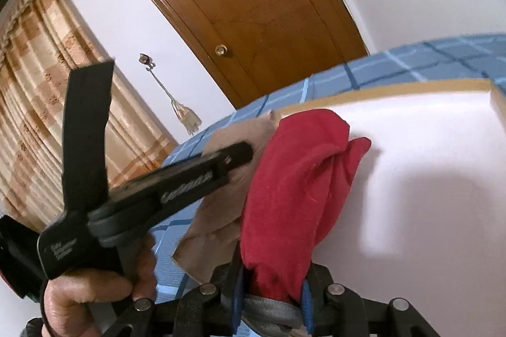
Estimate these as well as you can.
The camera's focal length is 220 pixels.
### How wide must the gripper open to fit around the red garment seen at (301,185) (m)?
0.053 m

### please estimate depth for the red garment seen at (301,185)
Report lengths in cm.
11.0 cm

